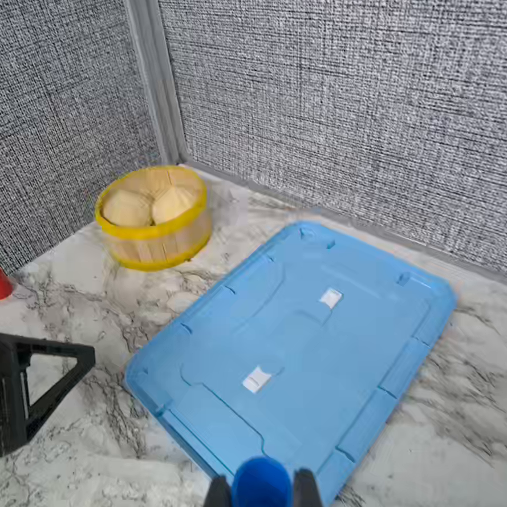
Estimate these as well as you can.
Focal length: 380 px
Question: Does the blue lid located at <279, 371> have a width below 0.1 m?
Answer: No.

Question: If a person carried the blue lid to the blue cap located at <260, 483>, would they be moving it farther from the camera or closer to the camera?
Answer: closer

